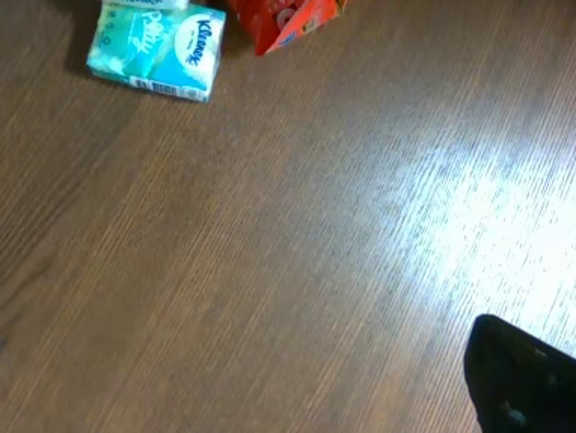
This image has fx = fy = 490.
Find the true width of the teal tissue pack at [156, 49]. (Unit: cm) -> approximately 4.6 cm
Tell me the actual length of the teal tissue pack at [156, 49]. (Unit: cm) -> approximately 7.5 cm
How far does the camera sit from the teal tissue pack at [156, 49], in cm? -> approximately 29.1 cm
